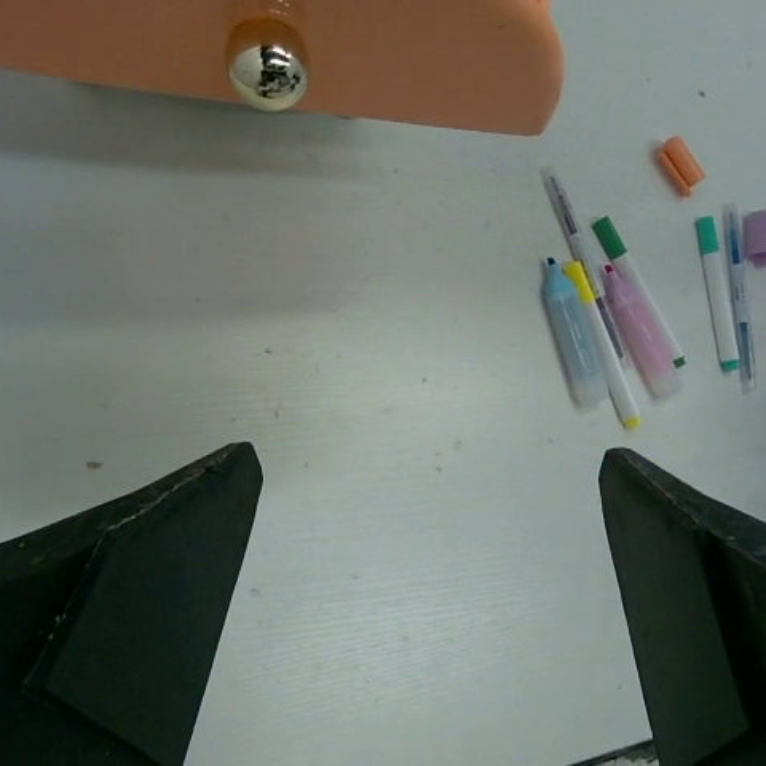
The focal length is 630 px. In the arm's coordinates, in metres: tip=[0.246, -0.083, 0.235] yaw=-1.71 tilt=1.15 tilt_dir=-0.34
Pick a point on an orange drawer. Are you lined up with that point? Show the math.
Orange drawer: at (430, 74)
Spot straight below the gripper: (285, 499)
Gap right in the picture ≈ 0.007 m
Gap up in the picture ≈ 0.123 m
Picture right, in the arm's axes = (cos(yaw), sin(yaw)) = (cos(-1.71), sin(-1.71)) = (-0.139, -0.990)
Picture up, in the arm's axes = (-sin(yaw), cos(yaw)) = (0.990, -0.139)
Move = gap right * picture right + gap up * picture up = 0.007 * (-0.139, -0.990) + 0.123 * (0.990, -0.139) = (0.121, -0.024) m
Target = tip + move = (0.246, -0.083) + (0.121, -0.024) = (0.367, -0.107) m
Length of the move = sqrt(0.121^2 + (-0.024)^2) = 0.123 m
Lined up (within 0.02 m)? 0.123 >= 0.02, so no
